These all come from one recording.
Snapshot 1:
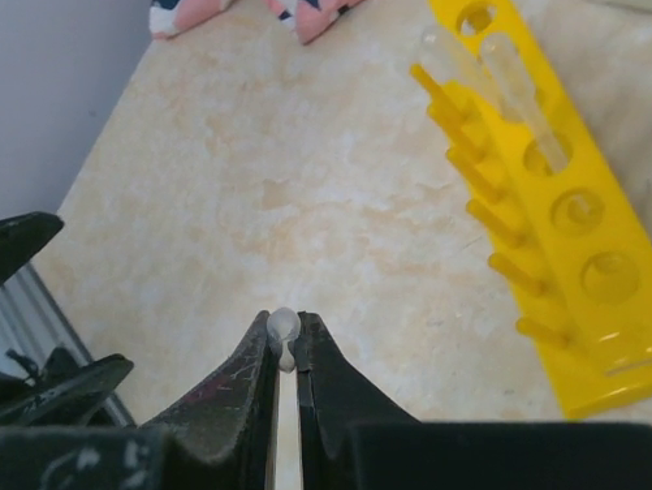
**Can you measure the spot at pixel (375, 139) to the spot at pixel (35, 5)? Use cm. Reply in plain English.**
Around 45.1 cm.

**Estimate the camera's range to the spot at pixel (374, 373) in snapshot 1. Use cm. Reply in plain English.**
Close to 38.1 cm.

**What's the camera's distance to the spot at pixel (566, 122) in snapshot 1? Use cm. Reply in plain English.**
That's 26.0 cm.

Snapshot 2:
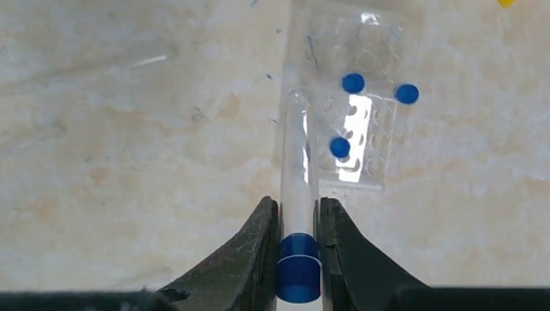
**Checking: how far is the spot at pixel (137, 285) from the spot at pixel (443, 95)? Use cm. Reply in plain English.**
Estimated: 29.2 cm.

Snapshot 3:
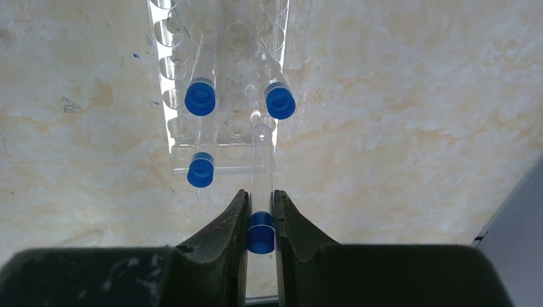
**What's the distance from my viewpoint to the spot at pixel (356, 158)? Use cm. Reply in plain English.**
Its depth is about 26.2 cm.

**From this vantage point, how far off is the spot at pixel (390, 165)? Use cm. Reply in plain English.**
Its depth is about 27.4 cm.

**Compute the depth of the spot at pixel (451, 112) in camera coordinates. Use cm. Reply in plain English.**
It's roughly 25.0 cm from the lens.

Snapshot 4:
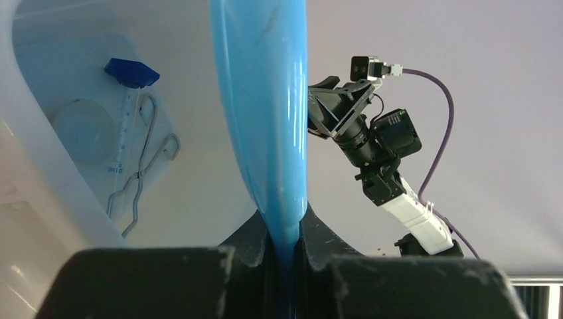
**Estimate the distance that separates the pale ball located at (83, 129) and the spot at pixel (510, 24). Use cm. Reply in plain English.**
Straight line: 97.4 cm.

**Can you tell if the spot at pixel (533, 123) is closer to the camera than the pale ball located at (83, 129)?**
nope

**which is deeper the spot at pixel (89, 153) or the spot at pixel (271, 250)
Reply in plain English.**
The spot at pixel (89, 153) is farther.

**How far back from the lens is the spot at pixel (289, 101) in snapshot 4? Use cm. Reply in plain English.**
Depth: 8.5 cm.

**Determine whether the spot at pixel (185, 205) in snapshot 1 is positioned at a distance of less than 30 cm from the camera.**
nope

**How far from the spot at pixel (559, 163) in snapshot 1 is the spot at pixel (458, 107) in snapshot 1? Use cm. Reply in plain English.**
Best guess: 13.4 cm.

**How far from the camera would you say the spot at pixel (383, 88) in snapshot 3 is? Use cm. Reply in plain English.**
22.4 cm, roughly.

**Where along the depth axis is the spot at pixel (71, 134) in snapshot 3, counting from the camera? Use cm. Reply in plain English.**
Around 20.4 cm.

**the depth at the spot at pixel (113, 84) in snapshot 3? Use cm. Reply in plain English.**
That's 18.9 cm.

